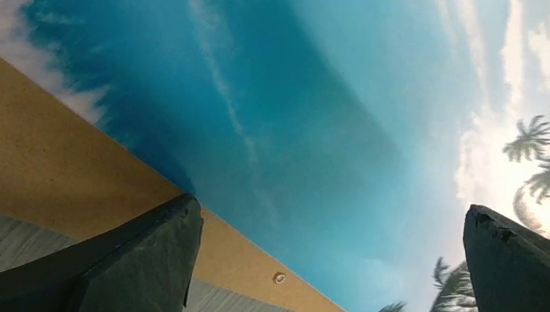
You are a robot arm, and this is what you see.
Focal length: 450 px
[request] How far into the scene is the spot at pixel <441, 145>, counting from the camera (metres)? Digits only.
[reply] 0.196
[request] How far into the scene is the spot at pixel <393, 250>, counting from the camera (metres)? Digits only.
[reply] 0.213
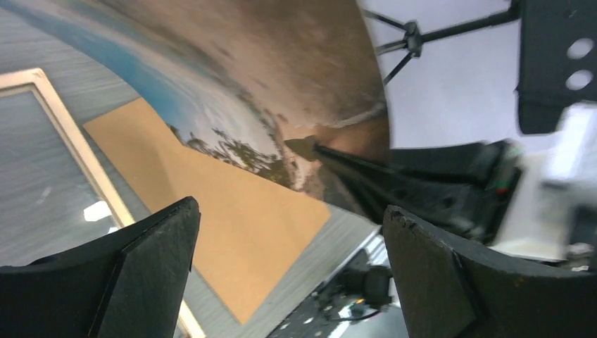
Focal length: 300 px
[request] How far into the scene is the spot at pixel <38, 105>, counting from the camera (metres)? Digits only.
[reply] 0.389
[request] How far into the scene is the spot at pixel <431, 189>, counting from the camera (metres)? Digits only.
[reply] 0.180
